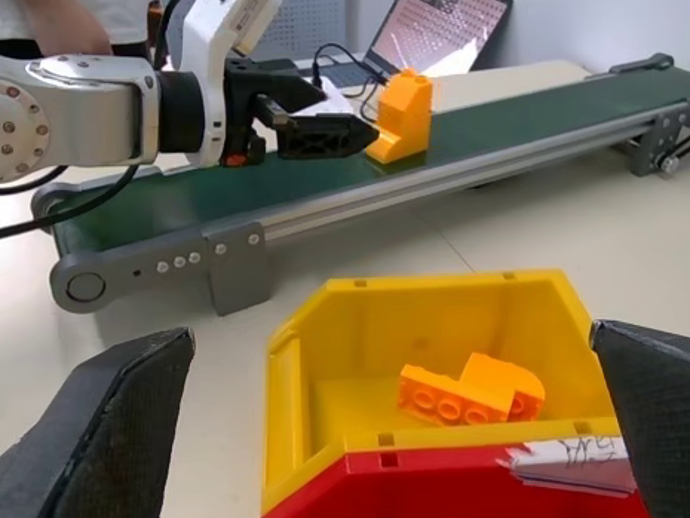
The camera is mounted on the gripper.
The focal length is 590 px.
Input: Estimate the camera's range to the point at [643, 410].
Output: From where the picture was taken, the point at [643, 410] is about 87 mm away.
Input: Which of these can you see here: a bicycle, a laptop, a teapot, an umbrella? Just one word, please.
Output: Laptop
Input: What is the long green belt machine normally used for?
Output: It is normally used to carry items along from one place to another.
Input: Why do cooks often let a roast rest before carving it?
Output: Resting helps the meat hold on to its juices when it is cut.
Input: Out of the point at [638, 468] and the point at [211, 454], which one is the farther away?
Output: Depth comparison of the point at [638, 468] and the point at [211, 454]: the farther is the point at [211, 454].
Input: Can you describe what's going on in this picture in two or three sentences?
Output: A white and black robot arm reaches over a green belt, with its gripper next to an orange toy block piece. In front of the belt, a yellow and red bin holds more orange pieces, and the dark fingers of another gripper show at the left and right edges. An open laptop and part of a person can be seen in the background.
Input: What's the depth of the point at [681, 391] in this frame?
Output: In camera coordinates, the point at [681, 391] has a depth of 77 mm.
